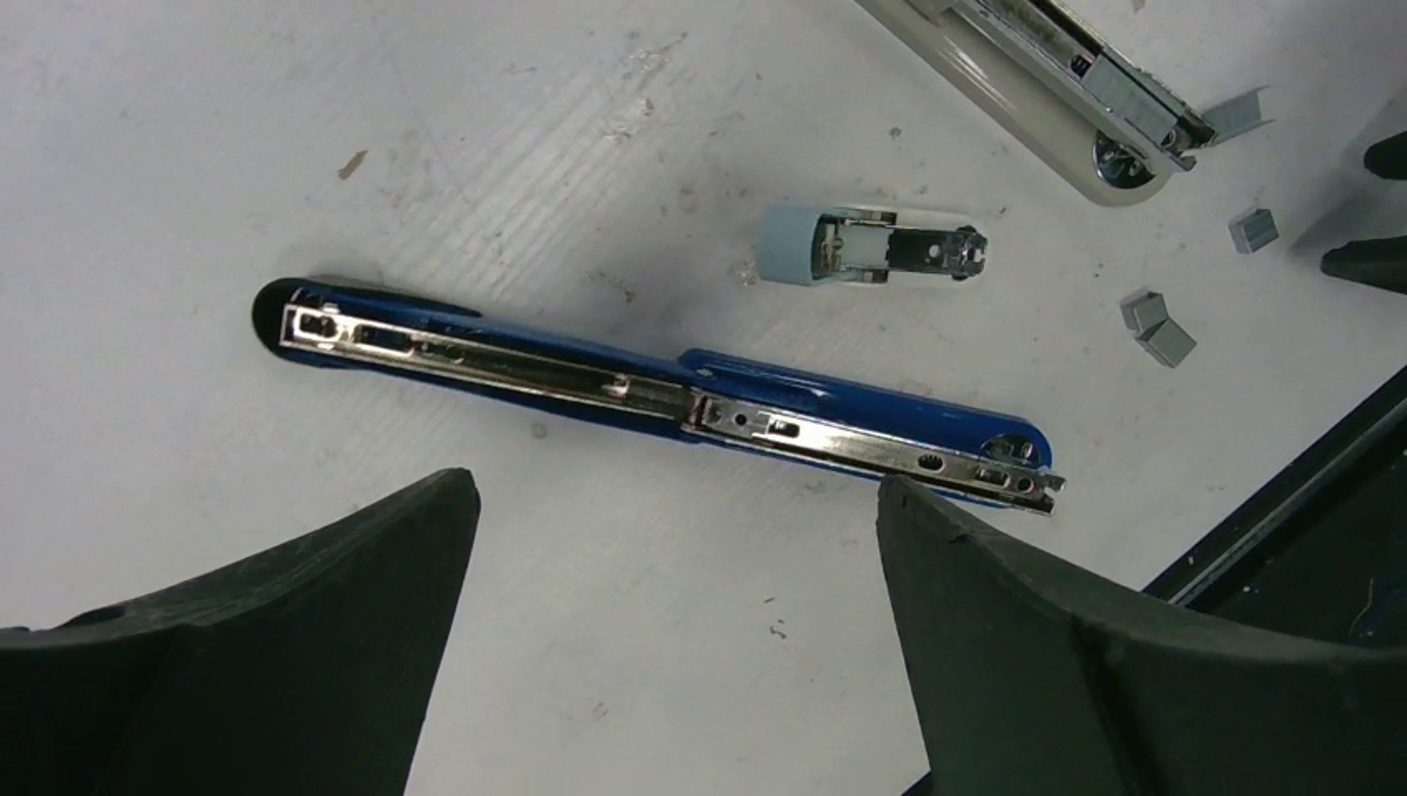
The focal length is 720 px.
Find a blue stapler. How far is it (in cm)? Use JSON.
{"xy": [730, 402], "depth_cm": 24.6}
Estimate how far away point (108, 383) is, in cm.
24.9
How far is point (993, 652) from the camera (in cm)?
8.9
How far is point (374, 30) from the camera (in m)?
0.227
